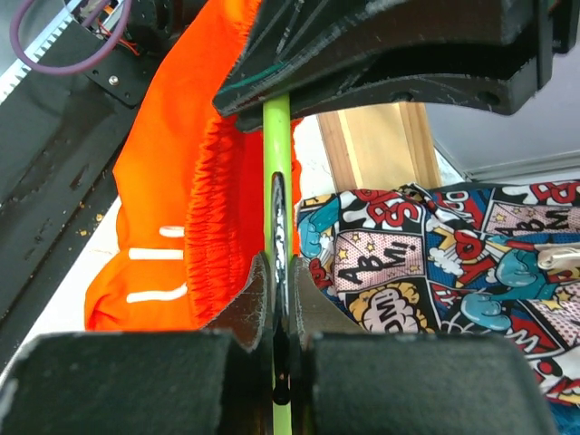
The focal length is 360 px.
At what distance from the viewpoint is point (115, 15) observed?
0.433 meters

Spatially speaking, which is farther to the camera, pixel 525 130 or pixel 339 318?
pixel 525 130

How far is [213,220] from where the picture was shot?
211 millimetres

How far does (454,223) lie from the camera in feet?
1.766

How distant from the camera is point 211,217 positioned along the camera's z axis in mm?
210

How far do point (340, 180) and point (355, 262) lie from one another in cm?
14.4

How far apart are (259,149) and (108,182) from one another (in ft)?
0.978

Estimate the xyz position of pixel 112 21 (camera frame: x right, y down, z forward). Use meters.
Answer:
(-0.215, -0.241, 0.430)

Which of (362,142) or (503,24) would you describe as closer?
(503,24)

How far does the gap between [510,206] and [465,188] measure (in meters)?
0.085

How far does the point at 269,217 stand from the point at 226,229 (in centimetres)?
8.2

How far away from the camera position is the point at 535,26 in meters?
0.101

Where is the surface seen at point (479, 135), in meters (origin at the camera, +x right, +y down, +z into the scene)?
(0.444, -0.192, 0.815)

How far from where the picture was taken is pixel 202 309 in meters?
0.208

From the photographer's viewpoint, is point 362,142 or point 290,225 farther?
point 362,142

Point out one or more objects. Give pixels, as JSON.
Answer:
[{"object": "shorts", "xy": [172, 180]}, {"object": "hanger", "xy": [276, 136]}]

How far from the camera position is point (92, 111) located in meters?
0.413

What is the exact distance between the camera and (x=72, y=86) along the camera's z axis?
401 mm
